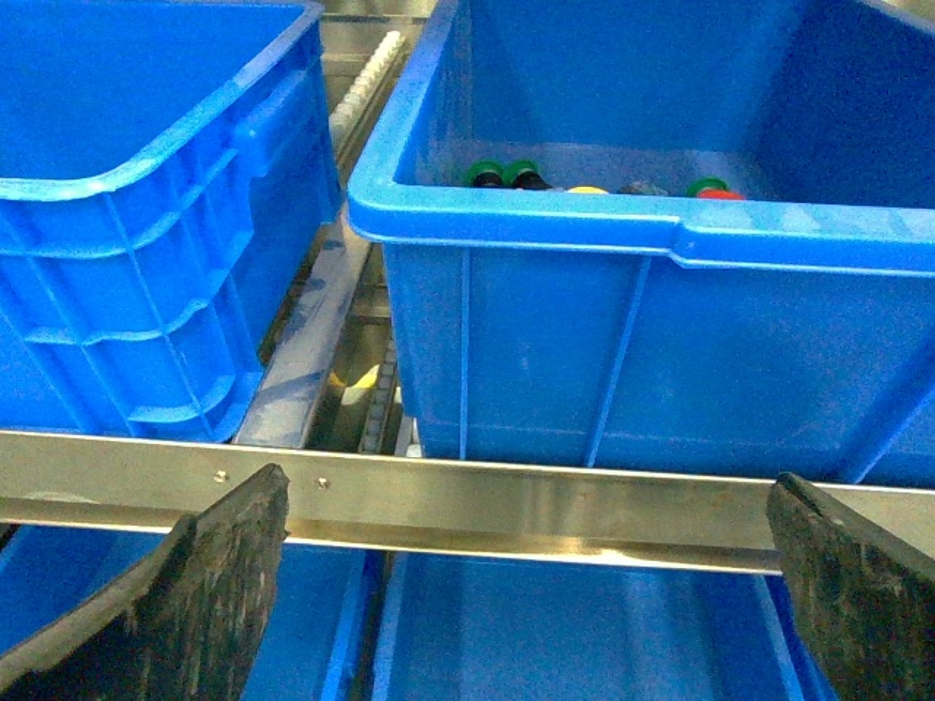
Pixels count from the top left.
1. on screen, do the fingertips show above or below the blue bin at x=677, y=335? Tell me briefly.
The fingertips appear below the blue bin at x=677, y=335 in the image.
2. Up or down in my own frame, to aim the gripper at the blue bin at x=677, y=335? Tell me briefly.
Move down.
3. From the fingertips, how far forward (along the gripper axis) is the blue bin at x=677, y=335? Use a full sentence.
The approach depth from the fingertips to the blue bin at x=677, y=335 is about 13.1 centimetres.
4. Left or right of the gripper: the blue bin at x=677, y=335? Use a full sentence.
Relative to the end effector, the blue bin at x=677, y=335 falls on the right.
